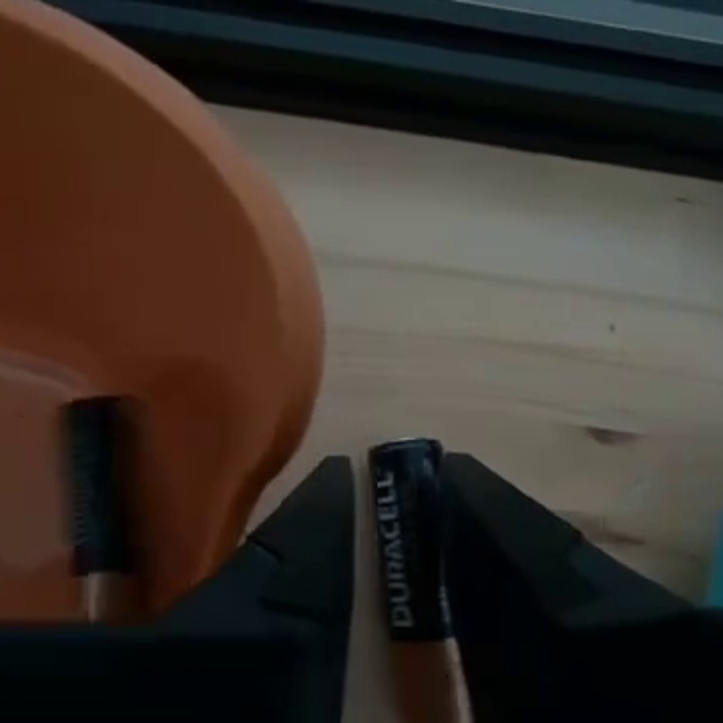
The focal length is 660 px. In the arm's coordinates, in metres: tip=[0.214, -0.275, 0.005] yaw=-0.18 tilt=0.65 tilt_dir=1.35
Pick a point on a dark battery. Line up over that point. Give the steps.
Dark battery: at (404, 543)
Spot straight below the gripper: (375, 479)
Offset right in the image ≈ 0.006 m
Offset up in the image ≈ -0.010 m
Image right, in the arm's axes = (cos(yaw), sin(yaw)) = (cos(-0.18), sin(-0.18)) = (0.984, -0.179)
Image up, in the arm's axes = (-sin(yaw), cos(yaw)) = (0.179, 0.984)
Move = offset right × image right + offset up × image up = 0.006 × (0.984, -0.179) + (-0.010) × (0.179, 0.984) = (0.004, -0.011) m
Goal = tip + move = (0.214, -0.275) + (0.004, -0.011) = (0.218, -0.286) m
Distance to move = √(0.004² + (-0.011)²) = 0.012 m
Lined up to begin with (within 0.02 m)? 0.012 < 0.02, so yes
